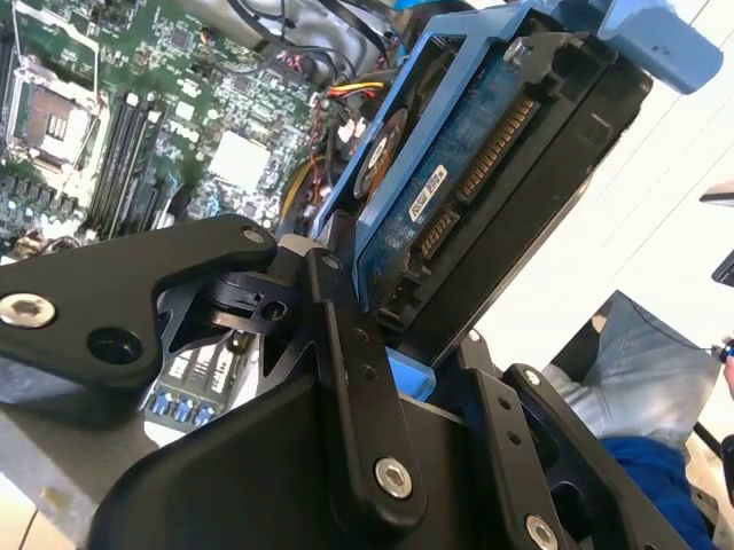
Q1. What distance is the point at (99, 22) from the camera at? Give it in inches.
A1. The depth is 14.8 inches.

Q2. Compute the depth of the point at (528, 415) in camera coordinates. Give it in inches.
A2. The camera is 4.4 inches from the point at (528, 415).

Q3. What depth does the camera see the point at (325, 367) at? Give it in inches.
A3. Maybe 3.3 inches.

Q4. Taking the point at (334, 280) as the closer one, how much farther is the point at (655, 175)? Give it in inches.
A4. Close to 14.7 inches.

